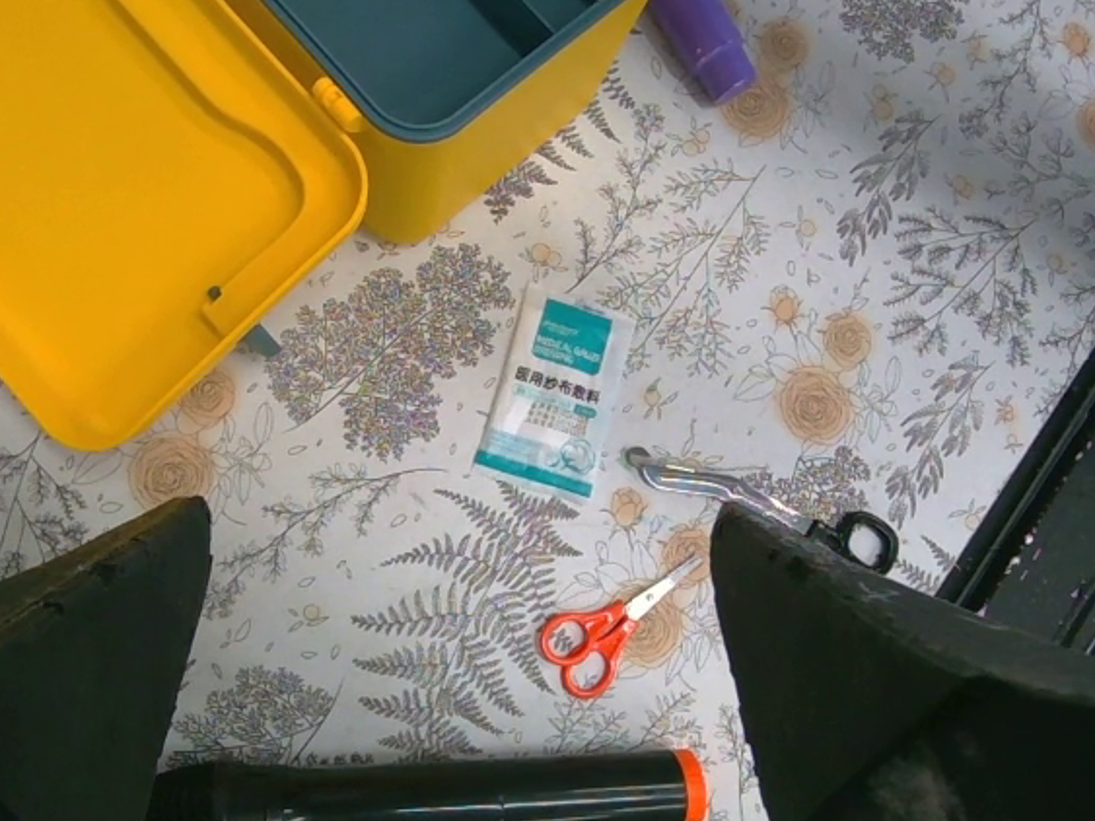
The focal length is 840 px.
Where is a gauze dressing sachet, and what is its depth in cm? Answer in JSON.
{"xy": [555, 393], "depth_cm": 42.0}
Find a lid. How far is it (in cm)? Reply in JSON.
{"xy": [92, 166], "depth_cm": 33.4}
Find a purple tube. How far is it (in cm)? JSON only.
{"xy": [687, 6], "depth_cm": 43.8}
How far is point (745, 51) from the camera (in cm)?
44.1
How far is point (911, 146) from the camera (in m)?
0.471
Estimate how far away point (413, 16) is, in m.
0.332
